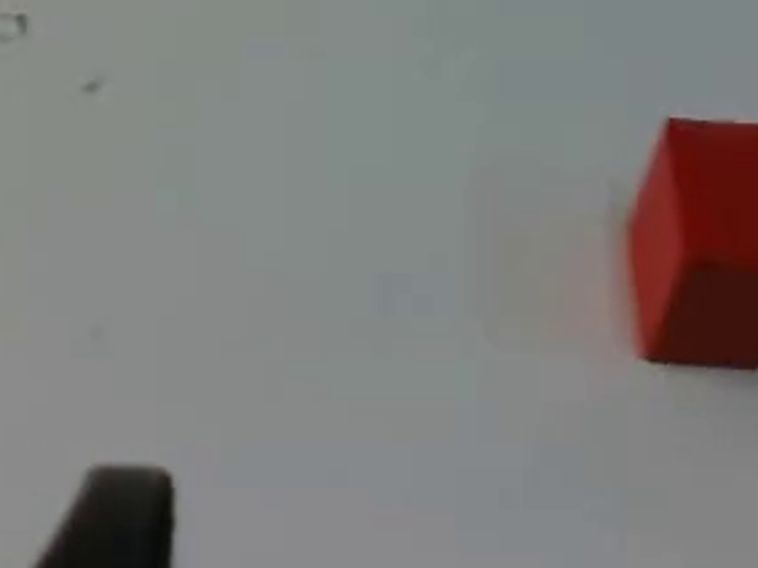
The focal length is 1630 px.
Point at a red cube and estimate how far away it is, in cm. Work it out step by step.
Location: (751, 242)
Edge pixels: (744, 369), (756, 125)
Apparent size = √((756 − 744)² + (369 − 125)²) = 244 px
Physical size ≈ 6.9 cm
Depth = focal length × physical size ÷ apparent size = 1630 × 6.9 ÷ 244 = 46.1 cm
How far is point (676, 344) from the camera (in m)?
0.46
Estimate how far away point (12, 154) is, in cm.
51.0
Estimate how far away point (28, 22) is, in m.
0.55
